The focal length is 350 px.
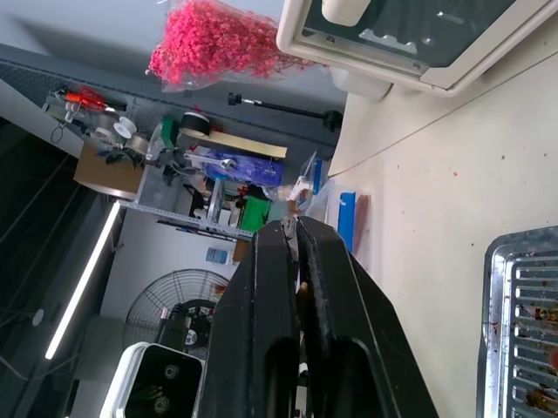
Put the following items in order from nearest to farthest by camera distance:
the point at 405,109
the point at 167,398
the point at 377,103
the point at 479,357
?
the point at 167,398
the point at 479,357
the point at 405,109
the point at 377,103

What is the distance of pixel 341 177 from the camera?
29.11 inches

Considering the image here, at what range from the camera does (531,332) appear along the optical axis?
0.703ft

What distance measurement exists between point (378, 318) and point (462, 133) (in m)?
0.35

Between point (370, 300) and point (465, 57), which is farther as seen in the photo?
point (465, 57)

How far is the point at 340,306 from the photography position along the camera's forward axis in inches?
2.43

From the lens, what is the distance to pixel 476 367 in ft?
0.85

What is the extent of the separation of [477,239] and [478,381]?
0.11 metres

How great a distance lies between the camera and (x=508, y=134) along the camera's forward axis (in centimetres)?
28.2

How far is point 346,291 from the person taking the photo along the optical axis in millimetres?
65

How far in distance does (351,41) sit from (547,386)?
11.53 inches

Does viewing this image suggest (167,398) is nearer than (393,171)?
Yes

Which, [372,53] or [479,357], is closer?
[479,357]

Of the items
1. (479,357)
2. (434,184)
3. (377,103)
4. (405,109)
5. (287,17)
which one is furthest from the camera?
(377,103)

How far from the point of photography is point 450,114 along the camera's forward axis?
376 millimetres

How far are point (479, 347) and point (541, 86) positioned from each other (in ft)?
0.67

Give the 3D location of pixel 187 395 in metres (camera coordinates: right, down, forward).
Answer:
(-0.046, 0.104, 0.192)

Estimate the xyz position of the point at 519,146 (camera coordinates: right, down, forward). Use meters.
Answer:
(0.195, -0.049, 0.267)

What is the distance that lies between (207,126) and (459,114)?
3.458 ft

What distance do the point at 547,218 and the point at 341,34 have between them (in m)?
0.22

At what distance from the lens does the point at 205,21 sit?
42.8cm

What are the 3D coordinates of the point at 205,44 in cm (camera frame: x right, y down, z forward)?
(-8.2, -20.6, 43.0)

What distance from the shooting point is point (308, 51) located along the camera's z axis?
0.32 metres
